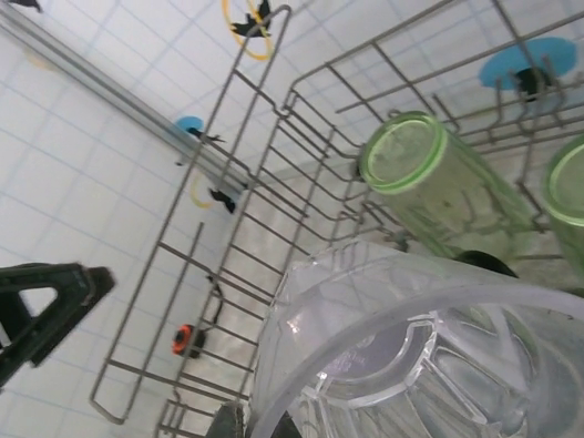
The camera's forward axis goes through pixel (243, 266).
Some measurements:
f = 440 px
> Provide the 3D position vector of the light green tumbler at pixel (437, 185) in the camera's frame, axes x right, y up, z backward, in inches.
(5.1, 2.1, -11.3)
